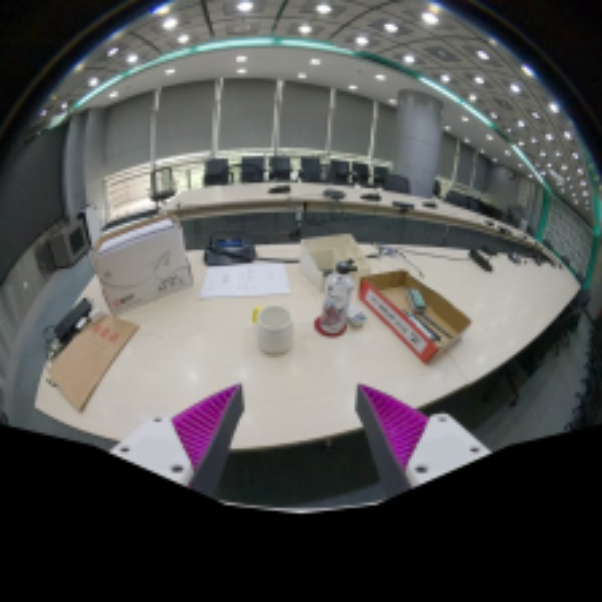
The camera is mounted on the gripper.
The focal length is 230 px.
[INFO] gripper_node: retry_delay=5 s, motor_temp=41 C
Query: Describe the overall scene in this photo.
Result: A fisheye view shows a large meeting room with long pale tables, rows of dark chairs and many ceiling lights. On the nearest table are a mug, a clear bottle, some boxes, papers and a brown envelope. Two gripper fingers reach in from the bottom of the view.
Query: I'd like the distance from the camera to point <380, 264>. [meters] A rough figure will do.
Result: 1.0
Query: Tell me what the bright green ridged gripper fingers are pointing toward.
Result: The ridged parts of the gripper fingers are purple rather than green, and they point toward the table with the mug and other items on it.
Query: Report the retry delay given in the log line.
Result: 5 s
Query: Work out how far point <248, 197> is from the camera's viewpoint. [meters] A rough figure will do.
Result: 1.9
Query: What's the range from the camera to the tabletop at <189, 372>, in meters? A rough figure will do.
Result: 0.5
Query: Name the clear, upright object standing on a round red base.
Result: It looks like a clear bottle with a dark top.
